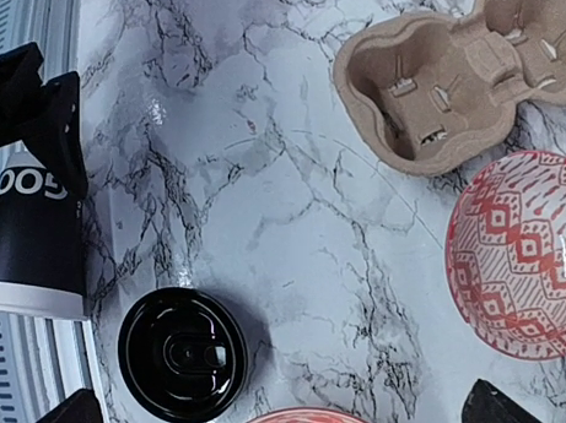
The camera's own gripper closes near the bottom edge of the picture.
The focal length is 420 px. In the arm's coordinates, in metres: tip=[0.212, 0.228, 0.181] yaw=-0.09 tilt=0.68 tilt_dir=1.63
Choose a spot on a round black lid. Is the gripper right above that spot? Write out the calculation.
Round black lid: pixel (182, 347)
Spot straight below the gripper: (315, 344)
Error right in the image ≈ -0.087 m
Error up in the image ≈ -0.003 m
Image right, in the arm's axes = (cos(yaw), sin(yaw)) = (cos(-0.09), sin(-0.09)) = (0.996, -0.090)
Image up, in the arm's axes = (-sin(yaw), cos(yaw)) = (0.090, 0.996)
Move = error right × image right + error up × image up = -0.087 × (0.996, -0.090) + (-0.003) × (0.090, 0.996) = (-0.087, 0.005) m
New position = tip + move = (0.212, 0.228) + (-0.087, 0.005) = (0.125, 0.233) m
Length of the move = √((-0.087)² + 0.005²) = 0.087 m
Lined up (within 0.02 m)? 0.087 ≥ 0.02, so no
